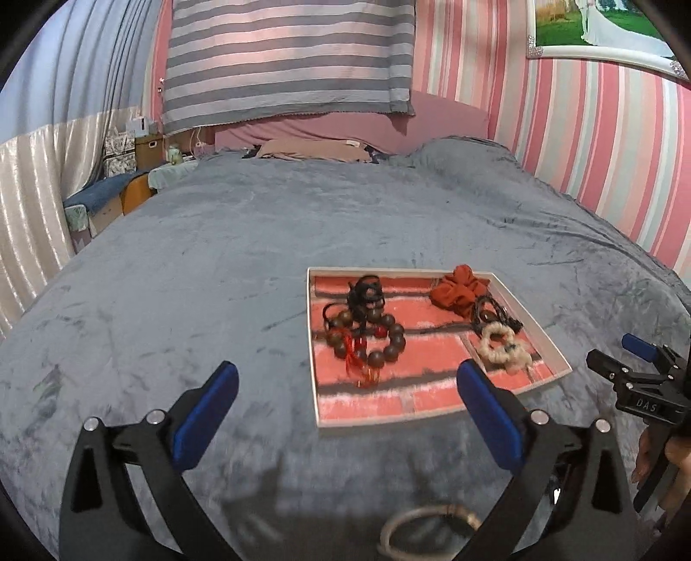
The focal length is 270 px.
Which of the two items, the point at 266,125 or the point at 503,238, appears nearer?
the point at 503,238

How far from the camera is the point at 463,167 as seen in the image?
1153 mm

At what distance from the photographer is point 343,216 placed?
0.66 meters

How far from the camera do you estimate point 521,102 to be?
1193 millimetres

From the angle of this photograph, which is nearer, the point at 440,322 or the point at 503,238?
the point at 440,322

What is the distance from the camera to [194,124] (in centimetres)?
136.0

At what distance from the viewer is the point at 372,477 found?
180 millimetres

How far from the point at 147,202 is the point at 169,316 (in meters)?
0.71

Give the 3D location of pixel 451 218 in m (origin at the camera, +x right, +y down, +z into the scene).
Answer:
(0.324, -0.202, 0.763)

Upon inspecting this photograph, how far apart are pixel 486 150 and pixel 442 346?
1.60 metres

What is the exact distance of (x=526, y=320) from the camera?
34.7 centimetres

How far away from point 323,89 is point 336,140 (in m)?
0.38

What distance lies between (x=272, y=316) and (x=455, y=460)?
0.902 ft

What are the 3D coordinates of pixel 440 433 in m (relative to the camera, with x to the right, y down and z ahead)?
(0.092, 0.147, 0.218)

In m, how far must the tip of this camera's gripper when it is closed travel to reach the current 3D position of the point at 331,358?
0.17

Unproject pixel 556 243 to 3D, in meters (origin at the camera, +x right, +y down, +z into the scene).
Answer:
(0.581, -0.111, 0.564)

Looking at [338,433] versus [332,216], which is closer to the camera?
[338,433]

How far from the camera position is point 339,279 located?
0.39m

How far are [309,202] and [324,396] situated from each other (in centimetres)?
60.1

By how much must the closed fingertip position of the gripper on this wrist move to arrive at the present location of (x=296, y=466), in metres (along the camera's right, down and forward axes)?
(-0.042, 0.120, 0.053)

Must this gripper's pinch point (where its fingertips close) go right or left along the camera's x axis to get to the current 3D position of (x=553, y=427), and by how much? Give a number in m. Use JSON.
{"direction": "right", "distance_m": 0.064}

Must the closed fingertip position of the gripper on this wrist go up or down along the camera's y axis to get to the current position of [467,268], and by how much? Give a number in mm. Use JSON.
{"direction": "up", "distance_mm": 59}

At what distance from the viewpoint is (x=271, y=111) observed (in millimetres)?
1416

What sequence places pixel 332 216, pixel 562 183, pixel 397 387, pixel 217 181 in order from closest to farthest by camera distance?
1. pixel 397 387
2. pixel 332 216
3. pixel 217 181
4. pixel 562 183

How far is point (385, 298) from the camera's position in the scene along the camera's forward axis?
1.300 feet

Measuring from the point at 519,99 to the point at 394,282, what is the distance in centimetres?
187.3

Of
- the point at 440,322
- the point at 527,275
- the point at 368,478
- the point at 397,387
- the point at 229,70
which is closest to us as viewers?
the point at 368,478
